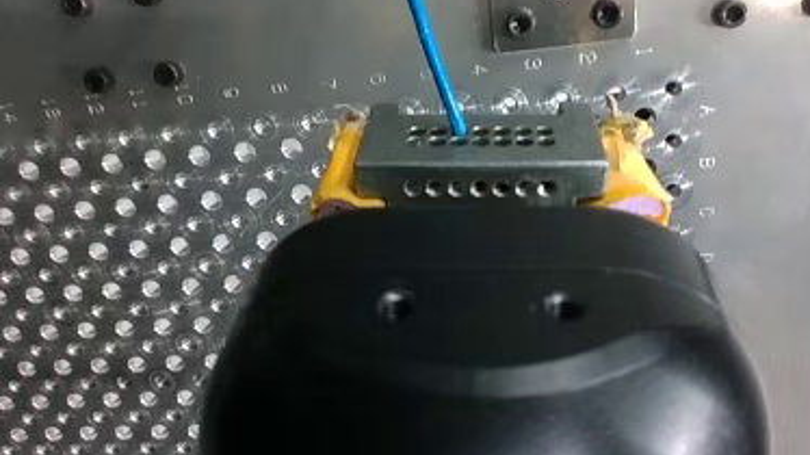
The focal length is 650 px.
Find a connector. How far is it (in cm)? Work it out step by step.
Position in the image: (484, 150)
Edges: (358, 153), (603, 153)
Apparent span = 603 - 358 = 245 px
Real span ≈ 4.8 cm
Depth = focal length · real span / apparent span = 650 · 4.8 / 245 = 12.7 cm
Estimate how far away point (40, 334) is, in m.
0.33
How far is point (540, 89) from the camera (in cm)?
24.9
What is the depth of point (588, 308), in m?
0.08
